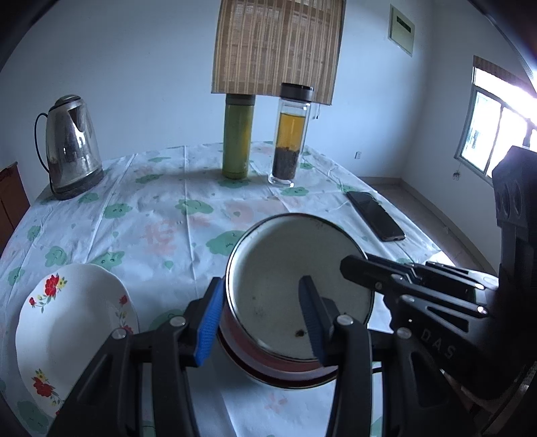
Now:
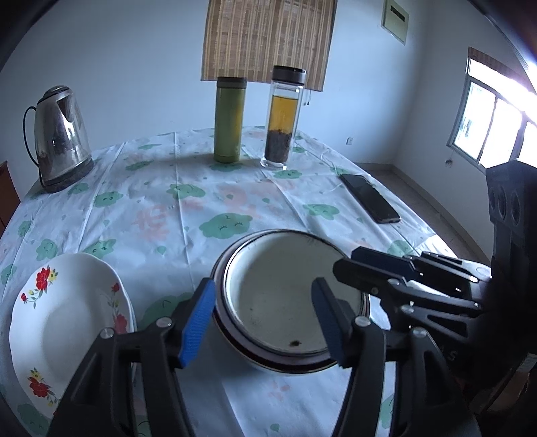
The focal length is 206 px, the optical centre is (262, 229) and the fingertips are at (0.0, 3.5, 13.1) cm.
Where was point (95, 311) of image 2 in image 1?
[103, 321]
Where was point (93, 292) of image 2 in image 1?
[101, 302]
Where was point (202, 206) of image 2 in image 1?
[209, 223]
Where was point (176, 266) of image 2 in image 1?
[182, 281]
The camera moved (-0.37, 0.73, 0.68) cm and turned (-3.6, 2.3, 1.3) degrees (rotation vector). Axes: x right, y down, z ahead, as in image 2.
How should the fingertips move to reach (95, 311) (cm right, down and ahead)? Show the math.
In image 1: (103, 321)
Lens distortion: too large to triangulate
Depth ≈ 14.3 cm
Right of the camera ≈ -16.8 cm
Down from the camera ≈ 8.2 cm
Offset = (right, down, depth) - fingertips = (-16.8, 8.2, 14.3) - (0.0, 3.5, 13.1) = (-16.8, 4.7, 1.2) cm
Would closing now pinch that exact spot? no
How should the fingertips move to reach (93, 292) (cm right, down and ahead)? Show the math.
In image 1: (101, 302)
Lens distortion: too large to triangulate
Depth ≈ 14.8 cm
Right of the camera ≈ -17.0 cm
Down from the camera ≈ 6.3 cm
Offset = (right, down, depth) - fingertips = (-17.0, 6.3, 14.8) - (0.0, 3.5, 13.1) = (-17.0, 2.8, 1.7) cm
Would closing now pinch that exact spot? no
